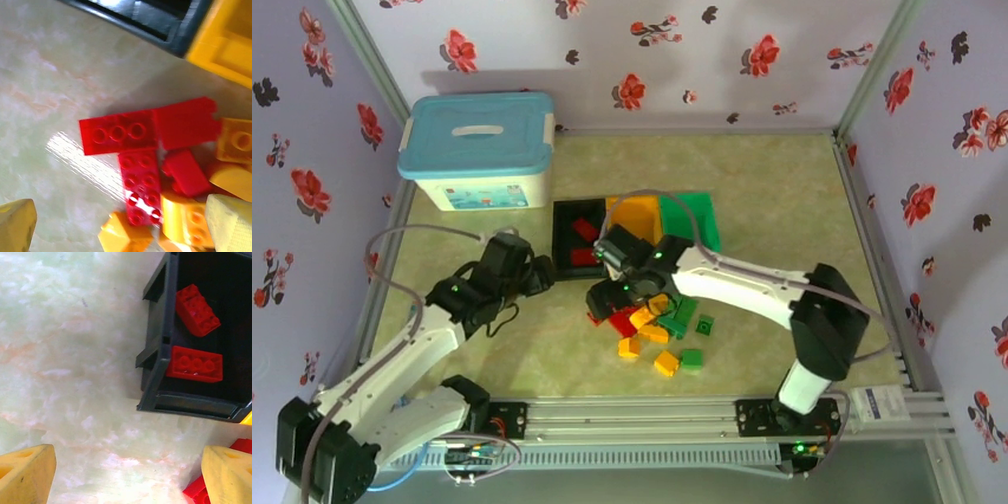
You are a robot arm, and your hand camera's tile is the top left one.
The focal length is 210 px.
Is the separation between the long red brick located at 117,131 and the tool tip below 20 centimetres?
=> yep
